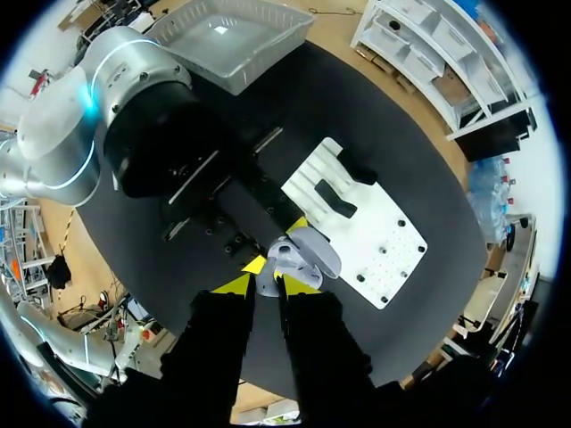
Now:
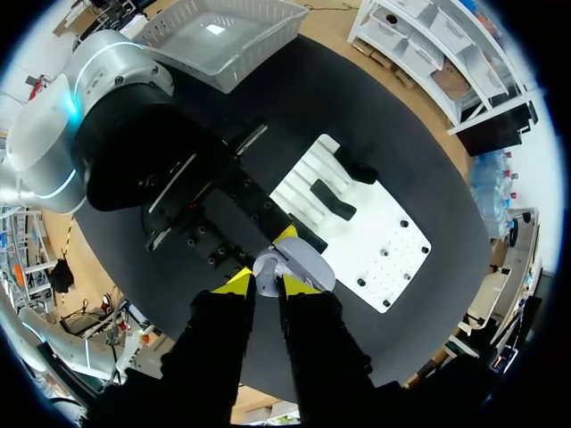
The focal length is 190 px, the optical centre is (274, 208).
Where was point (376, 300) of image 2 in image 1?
[374, 296]
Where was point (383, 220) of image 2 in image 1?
[381, 219]
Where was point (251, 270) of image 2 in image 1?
[265, 259]
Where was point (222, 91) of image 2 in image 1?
[231, 93]
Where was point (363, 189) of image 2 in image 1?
[363, 190]
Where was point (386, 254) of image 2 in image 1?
[384, 252]
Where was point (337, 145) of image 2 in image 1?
[340, 148]
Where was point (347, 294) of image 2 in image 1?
[347, 290]
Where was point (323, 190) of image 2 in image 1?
[326, 189]
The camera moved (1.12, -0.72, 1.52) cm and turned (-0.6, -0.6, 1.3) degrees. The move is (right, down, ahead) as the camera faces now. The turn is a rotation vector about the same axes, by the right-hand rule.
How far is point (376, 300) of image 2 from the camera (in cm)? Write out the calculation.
Same point in image 1: (374, 296)
Lens distortion: too large to triangulate
Estimated depth: about 26.6 cm
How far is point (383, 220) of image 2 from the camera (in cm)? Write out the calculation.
Same point in image 1: (381, 219)
Lens distortion: too large to triangulate
Estimated depth: about 26.4 cm
